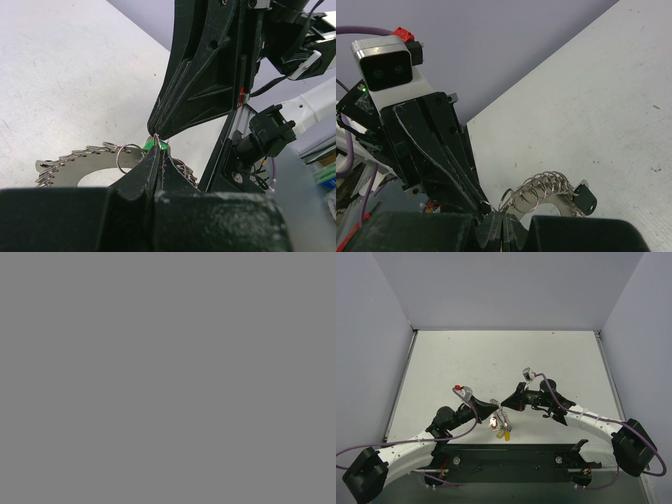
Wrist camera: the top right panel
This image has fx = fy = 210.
Would you mind estimating how wide the dark-headed key located at 586,201 is?
Options: 7 millimeters | 24 millimeters | 13 millimeters | 4 millimeters
-> 24 millimeters
How much distance separates the camera from the dark-headed key located at 586,201?
Options: 186 millimeters | 110 millimeters | 65 millimeters
-> 186 millimeters
